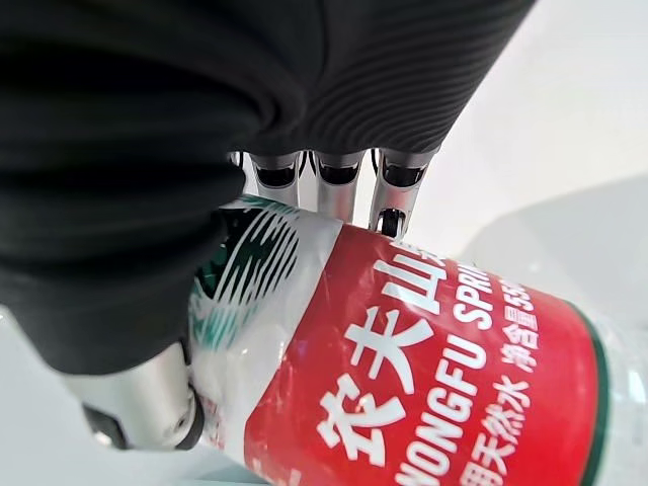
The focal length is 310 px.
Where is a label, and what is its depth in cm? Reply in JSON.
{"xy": [430, 372], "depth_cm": 7.1}
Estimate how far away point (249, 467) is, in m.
0.078
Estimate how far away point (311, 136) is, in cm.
7.7
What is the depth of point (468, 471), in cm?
6.6
